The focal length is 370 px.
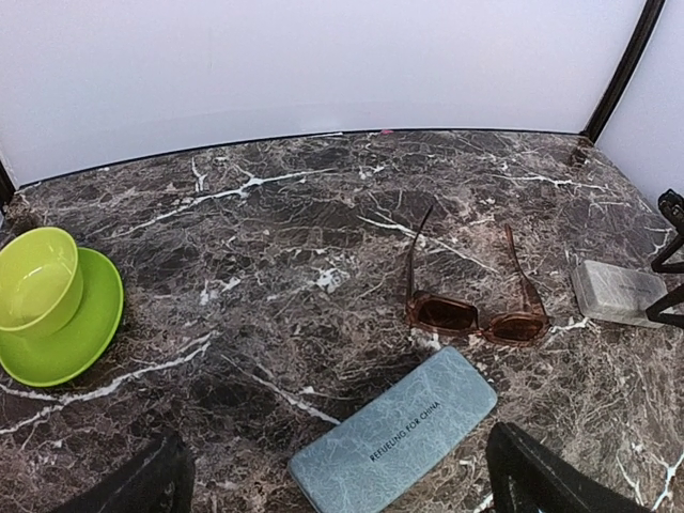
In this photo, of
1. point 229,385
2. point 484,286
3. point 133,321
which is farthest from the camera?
point 484,286

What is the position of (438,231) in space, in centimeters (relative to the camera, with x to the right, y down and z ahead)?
(12.2, -3.1, 41.2)

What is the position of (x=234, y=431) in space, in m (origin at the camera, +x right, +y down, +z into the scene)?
(-0.075, 0.132, 0.253)

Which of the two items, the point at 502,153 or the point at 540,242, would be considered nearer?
the point at 540,242

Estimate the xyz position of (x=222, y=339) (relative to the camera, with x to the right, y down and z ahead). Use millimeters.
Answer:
(-95, 70, 300)

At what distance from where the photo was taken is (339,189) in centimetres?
43.8

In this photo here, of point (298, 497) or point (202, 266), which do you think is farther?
point (202, 266)

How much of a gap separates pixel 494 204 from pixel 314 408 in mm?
352

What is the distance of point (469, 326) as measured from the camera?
31.4cm

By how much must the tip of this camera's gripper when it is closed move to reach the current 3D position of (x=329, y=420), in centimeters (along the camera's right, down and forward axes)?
(-0.5, 7.2, 17.5)

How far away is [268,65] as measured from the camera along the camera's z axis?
0.430m

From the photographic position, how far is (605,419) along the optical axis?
0.276 metres

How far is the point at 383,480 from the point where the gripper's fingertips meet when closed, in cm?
15.4

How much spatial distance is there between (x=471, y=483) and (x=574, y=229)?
1.278 ft

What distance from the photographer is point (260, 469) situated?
23.7 cm

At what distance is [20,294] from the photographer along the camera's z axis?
272mm

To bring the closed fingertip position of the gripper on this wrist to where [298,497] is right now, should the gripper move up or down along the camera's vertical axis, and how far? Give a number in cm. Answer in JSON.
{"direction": "down", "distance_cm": 11.9}

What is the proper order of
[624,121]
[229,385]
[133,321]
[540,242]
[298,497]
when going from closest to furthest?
[298,497]
[229,385]
[133,321]
[540,242]
[624,121]

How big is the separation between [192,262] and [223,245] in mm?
37

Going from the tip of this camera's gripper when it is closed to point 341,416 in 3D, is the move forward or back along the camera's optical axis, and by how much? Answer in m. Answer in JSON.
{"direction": "forward", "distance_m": 0.178}

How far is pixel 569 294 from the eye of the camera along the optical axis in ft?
1.230

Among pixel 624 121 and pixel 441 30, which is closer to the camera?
pixel 441 30

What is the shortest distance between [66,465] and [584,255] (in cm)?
61.9

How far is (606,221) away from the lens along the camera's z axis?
1.575ft

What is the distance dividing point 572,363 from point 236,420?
330 millimetres

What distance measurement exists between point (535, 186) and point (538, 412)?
0.359 metres

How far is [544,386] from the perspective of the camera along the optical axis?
0.980 feet
